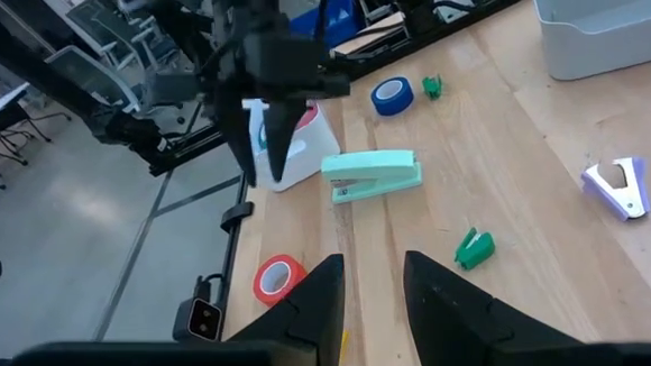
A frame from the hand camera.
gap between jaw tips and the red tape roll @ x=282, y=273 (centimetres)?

34.5

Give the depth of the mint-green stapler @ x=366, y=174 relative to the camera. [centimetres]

43.4

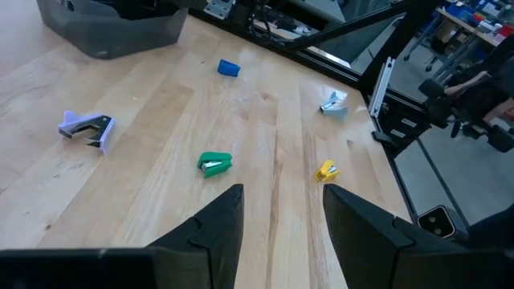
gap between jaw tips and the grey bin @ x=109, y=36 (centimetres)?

37.2

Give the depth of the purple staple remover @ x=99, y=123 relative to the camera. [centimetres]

27.5

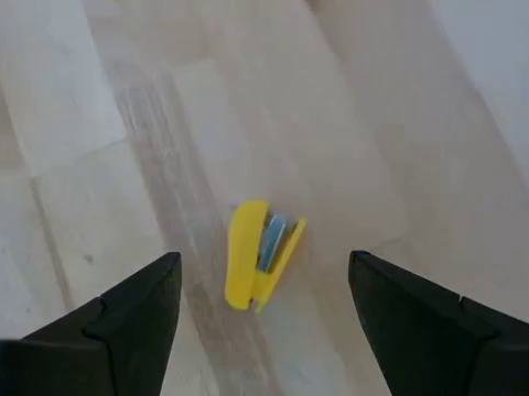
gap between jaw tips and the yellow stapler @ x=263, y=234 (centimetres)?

1.9

